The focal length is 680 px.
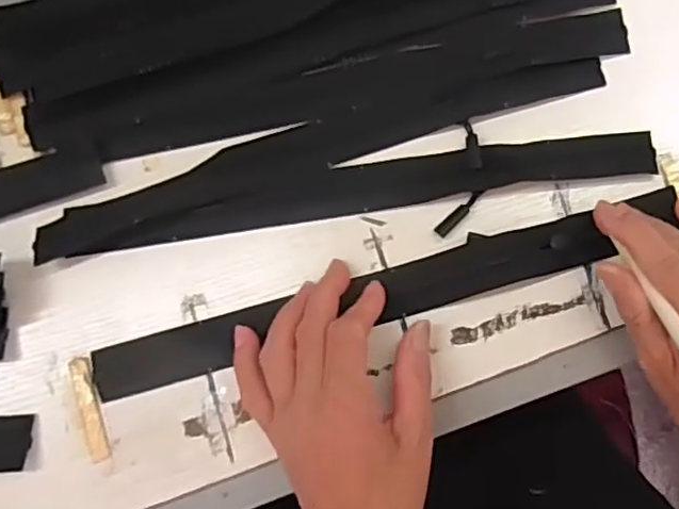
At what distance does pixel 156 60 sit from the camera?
435mm

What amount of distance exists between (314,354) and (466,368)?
0.09m

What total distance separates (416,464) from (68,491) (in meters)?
0.20

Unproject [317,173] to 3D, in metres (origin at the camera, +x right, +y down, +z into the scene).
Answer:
(-0.012, -0.049, 0.420)

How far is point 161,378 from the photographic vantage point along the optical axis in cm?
42.0

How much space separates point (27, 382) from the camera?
0.43 m

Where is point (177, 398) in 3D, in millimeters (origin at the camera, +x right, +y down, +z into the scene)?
(-89, 82, 414)

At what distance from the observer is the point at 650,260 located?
1.059ft

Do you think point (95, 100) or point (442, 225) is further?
point (95, 100)

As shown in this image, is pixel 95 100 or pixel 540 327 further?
pixel 95 100

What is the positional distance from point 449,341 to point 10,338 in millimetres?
250

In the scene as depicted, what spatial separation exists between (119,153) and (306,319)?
16.0 centimetres

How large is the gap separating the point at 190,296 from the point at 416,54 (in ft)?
0.65

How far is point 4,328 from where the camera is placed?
17.00 inches

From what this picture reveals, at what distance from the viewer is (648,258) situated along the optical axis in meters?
0.32

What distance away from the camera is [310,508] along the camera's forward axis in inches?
14.07

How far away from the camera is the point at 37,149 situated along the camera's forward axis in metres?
0.45

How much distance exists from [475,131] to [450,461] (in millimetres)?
265

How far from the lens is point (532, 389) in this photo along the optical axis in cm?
38.8

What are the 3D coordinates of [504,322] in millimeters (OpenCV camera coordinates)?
(97, 40, 388)
